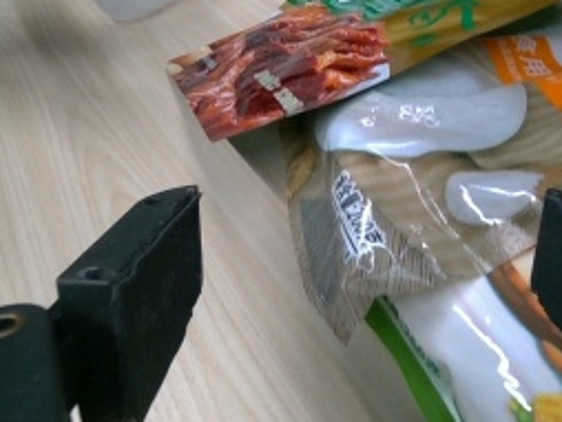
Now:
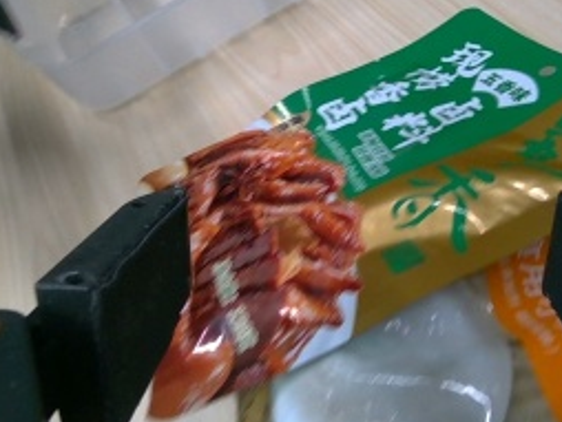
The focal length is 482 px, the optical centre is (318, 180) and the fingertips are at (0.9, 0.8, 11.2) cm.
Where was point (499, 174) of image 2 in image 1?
out of view
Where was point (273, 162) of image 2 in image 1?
[295, 23]
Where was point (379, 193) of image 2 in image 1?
[395, 15]
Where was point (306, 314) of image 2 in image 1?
[345, 81]
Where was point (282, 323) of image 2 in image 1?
[325, 89]
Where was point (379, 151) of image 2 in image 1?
[389, 2]
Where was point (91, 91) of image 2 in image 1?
[117, 0]
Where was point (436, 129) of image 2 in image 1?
out of view
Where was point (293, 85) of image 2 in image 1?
out of view
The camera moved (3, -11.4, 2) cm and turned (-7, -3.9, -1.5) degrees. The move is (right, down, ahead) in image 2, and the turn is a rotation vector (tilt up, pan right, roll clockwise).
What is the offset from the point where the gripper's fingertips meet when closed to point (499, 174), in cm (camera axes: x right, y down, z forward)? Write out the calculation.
Same point in image 1: out of view, so can't triangulate
Estimated depth ≈ 19.2 cm
Right of the camera = (x - centre x) × depth / focal length = (499 - 318) × 19.2 / 482 = 7.2 cm
Down from the camera = (y - centre y) × depth / focal length = (174 - 180) × 19.2 / 482 = -0.2 cm
From the fingertips = (right, down, depth) - fingertips = (7.2, -0.2, 19.2) - (0.9, 0.8, 11.2) = (6.3, -1.0, 8.0) cm
Would closing now pinch that exact spot? no
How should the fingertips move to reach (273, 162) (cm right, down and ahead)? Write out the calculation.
Same point in image 1: (295, 23)
Lens distortion: small
Corrected for the turn = (295, 23) rotated by (7, 3.9, 1.5) degrees = (333, -45)
Parallax in y = -45 - 162 = -207 px
Pixels from centre = -45 - 180 = -225 px
Depth = (focal length × move down - pixels from centre × move ahead) / parallax = (482 × (-11.4) - (-225) × 2) / (-207) = (-5494.8 - (-450)) / (-207) = -5044.8 / (-207) = 24.4 cm
Right of the camera = (x - centre x) × depth / focal length = (273 - 318) × 24.4 / 482 = -2.3 cm
Down from the camera = (y - centre y) × depth / focal length = (162 - 180) × 24.4 / 482 = -0.9 cm
From the fingertips = (right, down, depth) - fingertips = (-2.3, -0.9, 24.4) - (0.9, 0.8, 11.2) = (-3.2, -1.7, 13.2) cm
Would closing now pinch that exact spot? no
